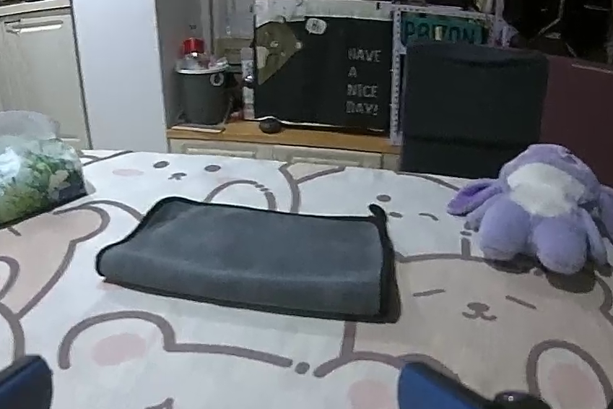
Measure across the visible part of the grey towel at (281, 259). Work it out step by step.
True size ≈ 31.4 cm
Edge pixels: (99, 253), (393, 264)
Apparent size = √((393 - 99)² + (264 - 253)²) = 294 px
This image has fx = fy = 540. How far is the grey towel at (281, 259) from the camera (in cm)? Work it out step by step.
Distance = focal length · true size / apparent size = 540 · 31.4 / 294 = 57.7 cm
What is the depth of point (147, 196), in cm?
75.0
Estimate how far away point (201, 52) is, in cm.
248.9
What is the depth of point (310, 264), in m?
0.56
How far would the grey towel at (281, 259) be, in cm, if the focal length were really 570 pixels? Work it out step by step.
Distance = focal length · true size / apparent size = 570 · 31.4 / 294 = 60.9 cm
